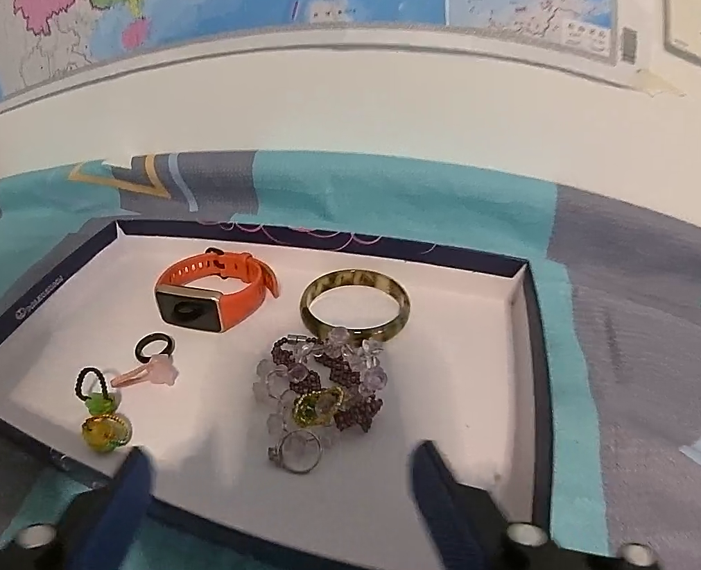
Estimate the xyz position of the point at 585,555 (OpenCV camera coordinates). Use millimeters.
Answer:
(51, 51, 64)

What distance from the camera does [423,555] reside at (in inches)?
5.17

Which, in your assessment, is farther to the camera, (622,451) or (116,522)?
(622,451)

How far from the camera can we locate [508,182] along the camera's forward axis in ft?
1.05

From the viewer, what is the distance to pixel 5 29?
12.77 inches

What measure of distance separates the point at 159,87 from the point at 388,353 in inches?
13.14

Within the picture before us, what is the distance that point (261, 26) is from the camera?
306 mm

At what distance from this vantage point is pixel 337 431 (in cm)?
17.6

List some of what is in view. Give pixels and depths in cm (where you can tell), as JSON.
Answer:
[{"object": "ring", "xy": [297, 452]}, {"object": "orange watch", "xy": [206, 296], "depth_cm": 21.8}, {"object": "shallow cardboard tray", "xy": [524, 348], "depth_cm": 20.8}, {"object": "purple bead bracelets", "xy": [325, 380]}]

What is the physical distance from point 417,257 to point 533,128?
161mm

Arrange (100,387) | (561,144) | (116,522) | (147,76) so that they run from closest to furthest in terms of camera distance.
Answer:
(116,522) → (100,387) → (561,144) → (147,76)

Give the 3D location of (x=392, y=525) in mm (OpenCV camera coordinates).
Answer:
(19, 90, 142)

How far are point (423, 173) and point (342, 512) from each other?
265 millimetres

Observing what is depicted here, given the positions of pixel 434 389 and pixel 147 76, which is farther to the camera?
pixel 147 76

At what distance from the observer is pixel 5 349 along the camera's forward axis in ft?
0.65

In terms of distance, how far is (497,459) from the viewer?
16.6cm

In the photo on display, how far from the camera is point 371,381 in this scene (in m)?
0.17

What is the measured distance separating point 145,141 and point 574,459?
44.8cm
